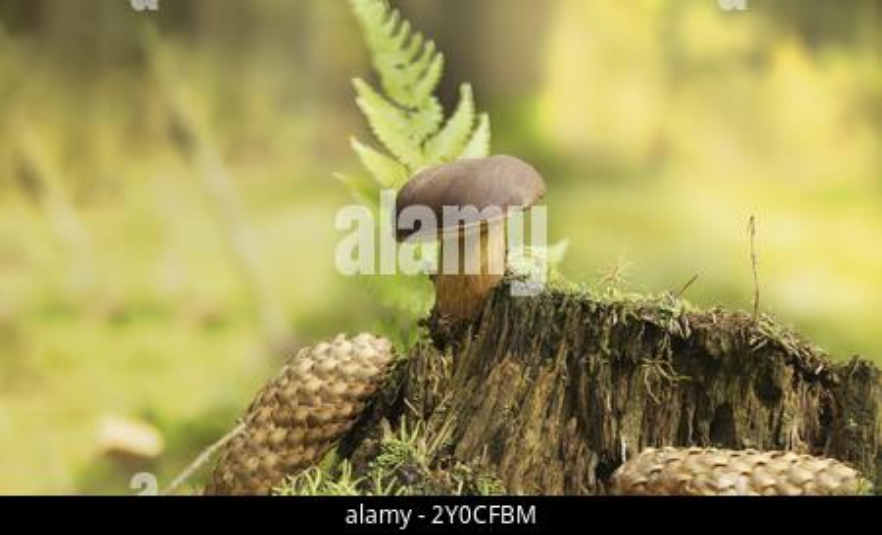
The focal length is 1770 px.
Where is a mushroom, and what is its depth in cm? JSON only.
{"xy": [467, 224], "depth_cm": 81.2}
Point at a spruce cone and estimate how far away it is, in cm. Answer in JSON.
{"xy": [734, 473], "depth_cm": 77.2}
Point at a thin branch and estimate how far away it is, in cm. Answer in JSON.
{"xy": [755, 265], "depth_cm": 91.9}
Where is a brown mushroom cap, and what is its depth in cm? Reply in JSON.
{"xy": [469, 191], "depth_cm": 80.5}
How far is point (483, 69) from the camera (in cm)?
109.5
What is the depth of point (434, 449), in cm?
80.3
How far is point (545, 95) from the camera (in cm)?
111.2
